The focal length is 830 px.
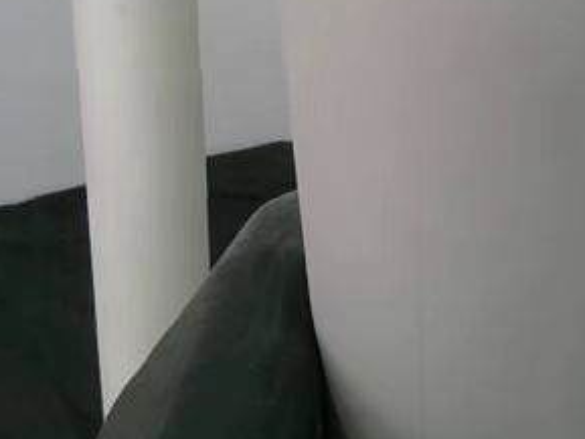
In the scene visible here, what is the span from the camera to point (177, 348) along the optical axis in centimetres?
6.6

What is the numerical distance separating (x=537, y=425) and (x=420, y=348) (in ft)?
0.03

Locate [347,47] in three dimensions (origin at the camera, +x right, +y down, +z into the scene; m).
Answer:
(0.004, -0.012, 0.056)

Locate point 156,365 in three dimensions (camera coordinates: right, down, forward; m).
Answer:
(-0.010, 0.011, 0.066)

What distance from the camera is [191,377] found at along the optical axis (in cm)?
6.2

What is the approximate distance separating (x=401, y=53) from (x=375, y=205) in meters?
0.01

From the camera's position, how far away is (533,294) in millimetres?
55

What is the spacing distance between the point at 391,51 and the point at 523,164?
0.01 m

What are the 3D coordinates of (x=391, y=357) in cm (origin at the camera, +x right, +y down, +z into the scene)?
(0.7, 1.0, 6.1)

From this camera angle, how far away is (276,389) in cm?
6.0

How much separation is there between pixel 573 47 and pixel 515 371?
0.90 inches

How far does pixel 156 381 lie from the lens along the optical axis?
0.06 metres

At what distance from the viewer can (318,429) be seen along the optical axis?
0.216 ft

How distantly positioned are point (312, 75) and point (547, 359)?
1.03 inches

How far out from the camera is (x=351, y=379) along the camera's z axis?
6.5cm

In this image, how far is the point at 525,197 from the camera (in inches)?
2.08

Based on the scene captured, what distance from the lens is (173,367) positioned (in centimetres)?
6.4
